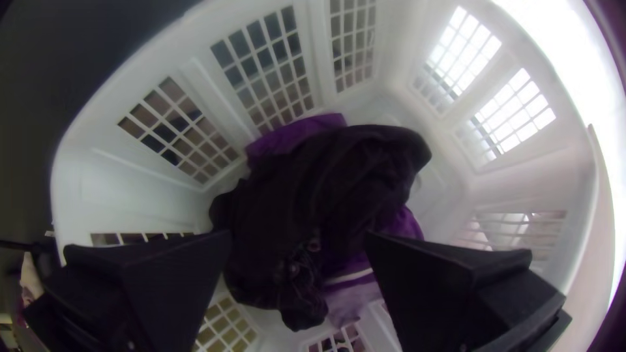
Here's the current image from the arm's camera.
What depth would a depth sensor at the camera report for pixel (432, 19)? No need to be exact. 0.23 m
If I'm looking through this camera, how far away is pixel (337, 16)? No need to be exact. 0.23 m
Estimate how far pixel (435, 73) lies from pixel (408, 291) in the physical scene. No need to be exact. 0.38 m
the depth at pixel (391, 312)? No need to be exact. 0.08 m
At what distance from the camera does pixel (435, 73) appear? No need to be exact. 0.30 m
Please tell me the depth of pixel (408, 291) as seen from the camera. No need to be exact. 0.07 m
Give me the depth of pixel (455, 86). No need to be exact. 0.28 m
